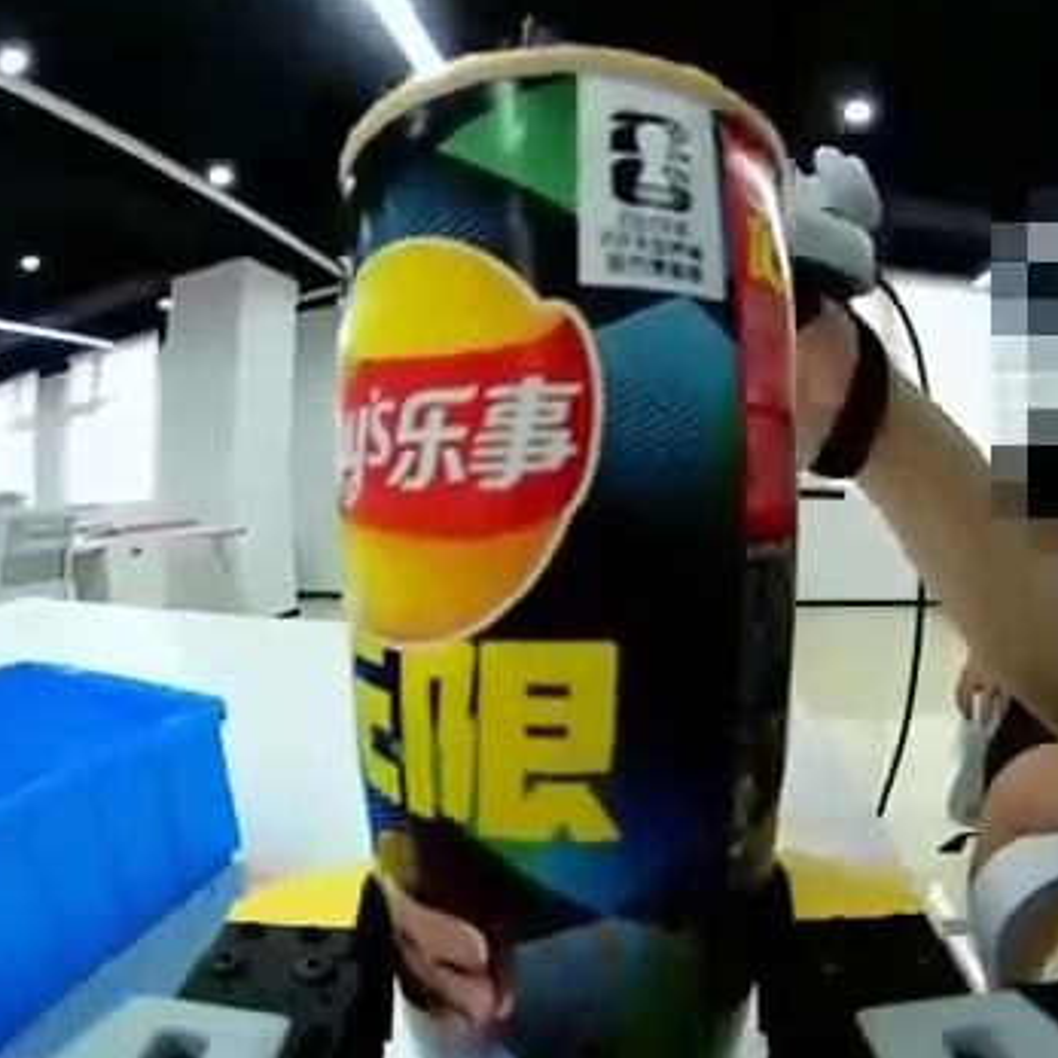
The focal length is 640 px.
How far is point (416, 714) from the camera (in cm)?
7.0
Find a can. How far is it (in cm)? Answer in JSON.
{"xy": [568, 425], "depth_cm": 6.3}
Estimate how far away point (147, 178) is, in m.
2.663
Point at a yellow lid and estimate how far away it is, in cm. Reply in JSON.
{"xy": [529, 62], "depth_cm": 5.7}
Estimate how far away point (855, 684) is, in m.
2.829
